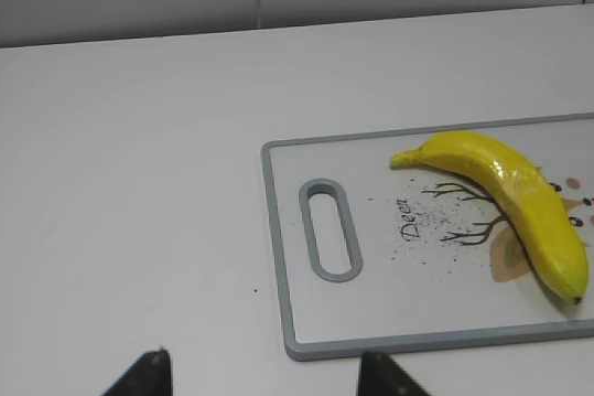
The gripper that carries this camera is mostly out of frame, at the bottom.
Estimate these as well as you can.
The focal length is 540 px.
Measured from the camera, the banana is 44.4 centimetres away.
Measured against the claw, the banana lies right.
